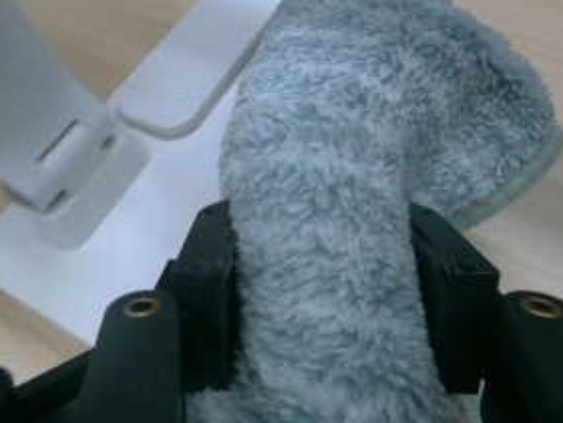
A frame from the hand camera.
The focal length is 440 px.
The range from the camera to the spot at pixel x=543, y=343 is 0.06 m.
Along the camera's viewing axis, the spot at pixel x=419, y=417 is 0.06 m out.
Of the spot at pixel x=459, y=403 and the spot at pixel x=531, y=156, the lower depth value goes to the spot at pixel x=459, y=403.
